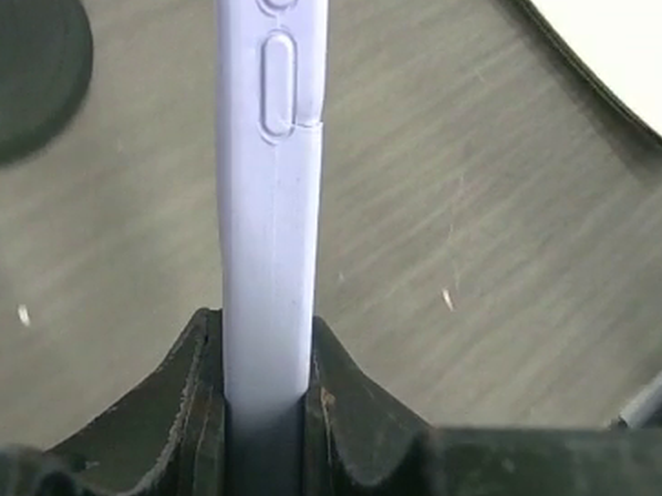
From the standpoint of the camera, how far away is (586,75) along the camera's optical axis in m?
0.39

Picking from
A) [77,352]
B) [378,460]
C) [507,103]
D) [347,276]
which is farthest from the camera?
[507,103]

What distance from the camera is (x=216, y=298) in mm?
295

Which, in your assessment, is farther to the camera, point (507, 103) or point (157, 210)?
point (507, 103)

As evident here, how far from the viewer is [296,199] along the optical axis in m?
0.09

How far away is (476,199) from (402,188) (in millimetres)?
41

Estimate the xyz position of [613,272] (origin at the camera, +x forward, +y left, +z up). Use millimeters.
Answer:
(379, -145, -13)

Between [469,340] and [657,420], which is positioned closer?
[469,340]

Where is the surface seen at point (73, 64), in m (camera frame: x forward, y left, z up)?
(0.285, 0.105, 0.075)

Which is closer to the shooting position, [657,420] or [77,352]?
[77,352]

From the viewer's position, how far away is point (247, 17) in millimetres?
75

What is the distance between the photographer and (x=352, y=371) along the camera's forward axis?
0.361 feet

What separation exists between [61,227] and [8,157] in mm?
34

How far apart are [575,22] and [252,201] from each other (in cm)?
36.2

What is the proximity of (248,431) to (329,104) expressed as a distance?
0.26 metres

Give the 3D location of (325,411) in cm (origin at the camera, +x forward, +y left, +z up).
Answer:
(9.3, 0.1, -2.1)

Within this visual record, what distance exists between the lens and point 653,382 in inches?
14.55

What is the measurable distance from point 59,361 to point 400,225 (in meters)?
0.16

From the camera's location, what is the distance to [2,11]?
0.28 meters

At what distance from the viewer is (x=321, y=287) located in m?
0.32

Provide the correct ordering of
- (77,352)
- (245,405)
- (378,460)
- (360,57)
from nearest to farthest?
(378,460), (245,405), (77,352), (360,57)

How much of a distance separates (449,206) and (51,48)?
19.4 cm

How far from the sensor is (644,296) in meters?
0.38
